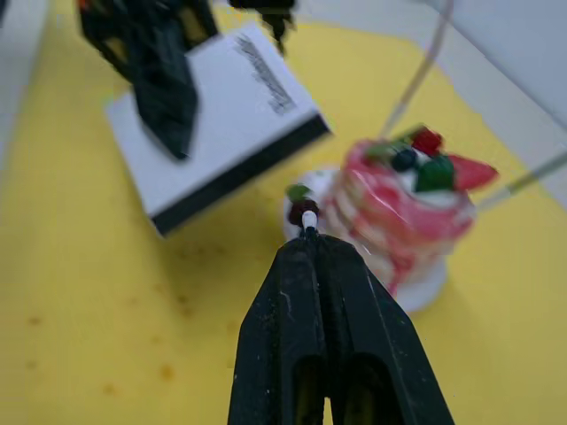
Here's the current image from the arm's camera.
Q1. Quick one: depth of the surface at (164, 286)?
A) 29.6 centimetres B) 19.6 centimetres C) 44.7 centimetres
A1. B

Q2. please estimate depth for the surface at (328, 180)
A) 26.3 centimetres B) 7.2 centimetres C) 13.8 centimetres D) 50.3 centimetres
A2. A

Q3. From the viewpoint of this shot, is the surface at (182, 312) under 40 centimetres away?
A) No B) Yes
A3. B

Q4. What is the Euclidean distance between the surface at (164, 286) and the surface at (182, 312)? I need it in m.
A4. 0.019 metres

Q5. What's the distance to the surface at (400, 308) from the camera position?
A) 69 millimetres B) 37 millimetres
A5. A

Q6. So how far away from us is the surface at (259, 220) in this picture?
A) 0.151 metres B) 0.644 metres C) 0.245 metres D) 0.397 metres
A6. C

